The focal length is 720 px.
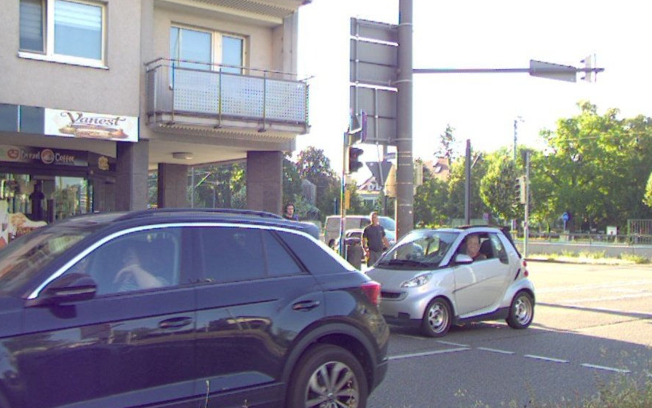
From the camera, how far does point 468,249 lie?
1245 centimetres

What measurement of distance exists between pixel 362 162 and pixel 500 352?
11.4 m

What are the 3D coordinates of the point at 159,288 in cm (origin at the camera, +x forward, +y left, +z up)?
(400, 95, -46)

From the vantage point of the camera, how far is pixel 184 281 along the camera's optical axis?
4.72 metres

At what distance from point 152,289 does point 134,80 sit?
11.5 m

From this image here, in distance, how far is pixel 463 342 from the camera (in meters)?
9.60

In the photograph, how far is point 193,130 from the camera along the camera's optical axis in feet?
51.2

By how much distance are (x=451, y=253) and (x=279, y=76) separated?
21.5 ft

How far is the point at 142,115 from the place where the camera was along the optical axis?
1473 centimetres

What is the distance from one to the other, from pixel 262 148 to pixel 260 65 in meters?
1.98

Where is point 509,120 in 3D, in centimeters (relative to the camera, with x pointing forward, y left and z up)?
(7540, -1776, 798)

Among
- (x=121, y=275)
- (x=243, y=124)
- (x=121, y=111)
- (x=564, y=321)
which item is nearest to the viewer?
(x=121, y=275)

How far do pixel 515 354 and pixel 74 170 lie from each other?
11900mm

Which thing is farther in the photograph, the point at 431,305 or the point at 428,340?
the point at 431,305

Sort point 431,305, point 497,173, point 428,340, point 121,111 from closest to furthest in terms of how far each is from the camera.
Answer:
1. point 428,340
2. point 431,305
3. point 121,111
4. point 497,173

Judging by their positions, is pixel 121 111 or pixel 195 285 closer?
pixel 195 285

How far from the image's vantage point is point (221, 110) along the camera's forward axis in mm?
15004

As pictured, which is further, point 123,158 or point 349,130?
point 349,130

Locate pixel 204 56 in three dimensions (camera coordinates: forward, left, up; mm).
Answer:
(16507, 2859, 3311)

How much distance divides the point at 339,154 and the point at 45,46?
21.9 ft

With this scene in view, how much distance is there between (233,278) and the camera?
14.9 ft

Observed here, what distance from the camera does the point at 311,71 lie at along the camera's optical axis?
53.3 feet

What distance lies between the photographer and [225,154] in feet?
64.0
